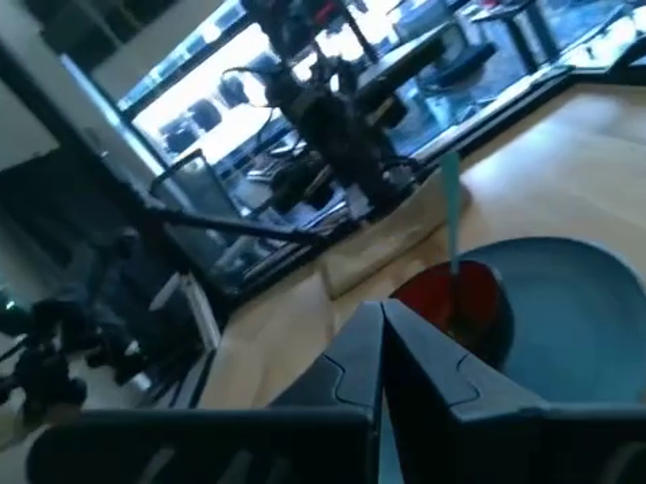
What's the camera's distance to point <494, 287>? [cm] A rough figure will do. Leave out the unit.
33
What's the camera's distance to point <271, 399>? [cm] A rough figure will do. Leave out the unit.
51
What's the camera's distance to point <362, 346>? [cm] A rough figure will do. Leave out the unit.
8
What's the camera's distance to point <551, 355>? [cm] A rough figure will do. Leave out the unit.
31
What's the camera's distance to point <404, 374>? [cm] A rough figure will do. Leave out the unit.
8
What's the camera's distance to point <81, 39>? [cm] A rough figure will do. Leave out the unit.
323
